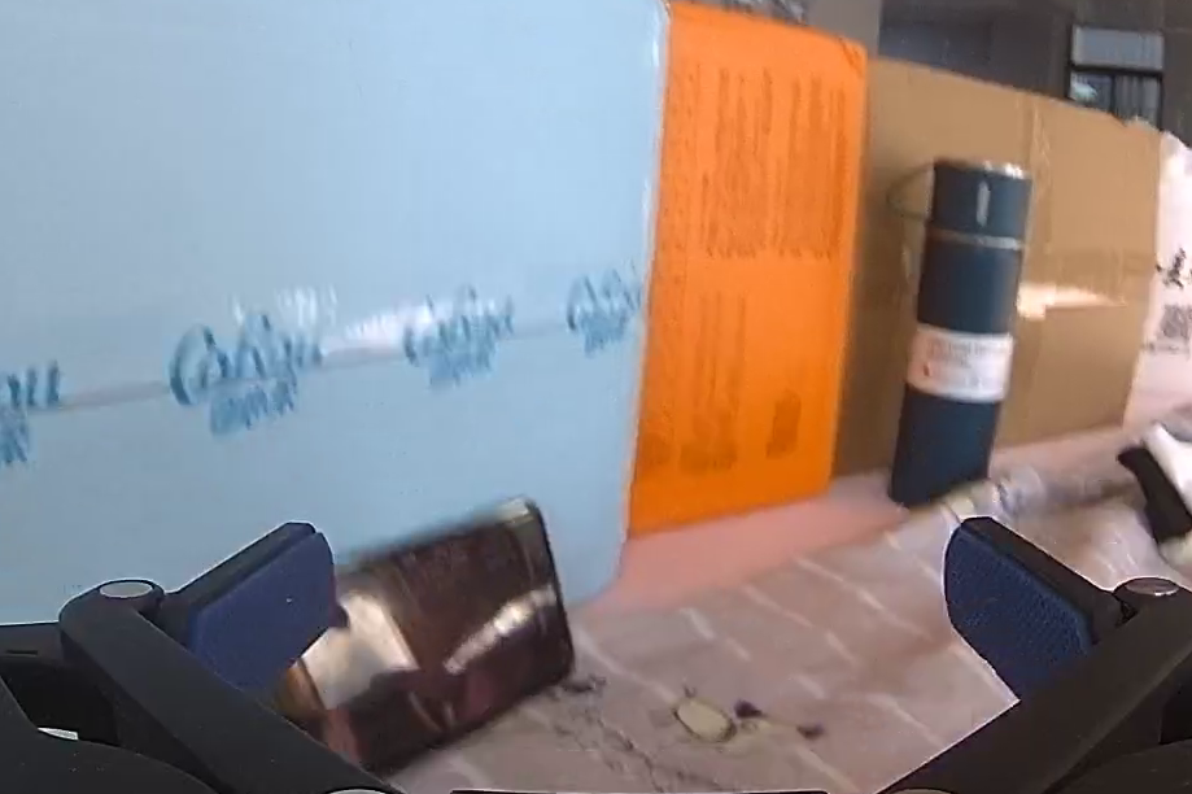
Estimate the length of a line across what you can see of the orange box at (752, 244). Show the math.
True size ≈ 28.4 cm
Edge pixels: (731, 513), (771, 21)
Size in pixels = sqrt((771 - 731)^2 + (513 - 21)^2) = 494 px
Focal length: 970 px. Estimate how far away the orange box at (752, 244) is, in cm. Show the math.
Depth = focal length * true size / size in pixels = 970 * 28.4 / 494 = 55.8 cm
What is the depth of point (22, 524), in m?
0.203
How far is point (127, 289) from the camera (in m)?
0.224
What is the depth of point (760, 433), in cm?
56.5
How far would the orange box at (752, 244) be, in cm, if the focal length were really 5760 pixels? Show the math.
Depth = focal length * true size / size in pixels = 5760 * 28.4 / 494 = 331.1 cm
